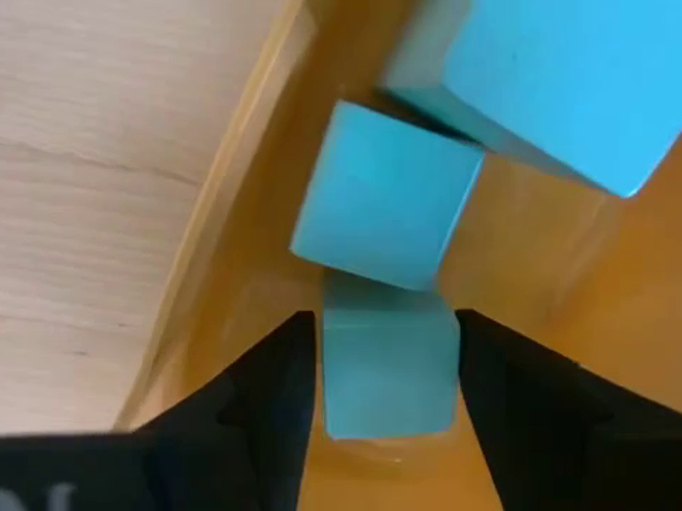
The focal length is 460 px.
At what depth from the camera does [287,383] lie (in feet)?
0.242

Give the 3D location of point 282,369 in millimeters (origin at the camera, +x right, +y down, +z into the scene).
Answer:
(-9, 18, 74)

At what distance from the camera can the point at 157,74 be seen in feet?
0.374

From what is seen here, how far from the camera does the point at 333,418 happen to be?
0.098 metres

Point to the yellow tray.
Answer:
[631, 284]

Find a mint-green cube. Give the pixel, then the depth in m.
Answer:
(387, 383), 0.097 m

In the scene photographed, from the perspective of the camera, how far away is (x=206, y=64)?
11.4 centimetres

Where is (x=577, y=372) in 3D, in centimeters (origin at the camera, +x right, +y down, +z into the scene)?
(3.8, 1.9, 7.3)

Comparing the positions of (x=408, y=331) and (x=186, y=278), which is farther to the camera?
(x=186, y=278)

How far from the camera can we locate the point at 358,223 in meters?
0.094

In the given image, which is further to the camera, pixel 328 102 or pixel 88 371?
pixel 88 371

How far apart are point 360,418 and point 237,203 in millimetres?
64

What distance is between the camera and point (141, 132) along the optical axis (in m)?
0.118

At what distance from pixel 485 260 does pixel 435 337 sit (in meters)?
0.046

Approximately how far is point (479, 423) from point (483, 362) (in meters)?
0.013

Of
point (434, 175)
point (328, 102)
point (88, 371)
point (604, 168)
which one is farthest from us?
point (88, 371)

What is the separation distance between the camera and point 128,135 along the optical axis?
0.118 m

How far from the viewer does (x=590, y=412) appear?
0.061 metres

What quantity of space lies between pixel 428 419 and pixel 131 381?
9.3cm
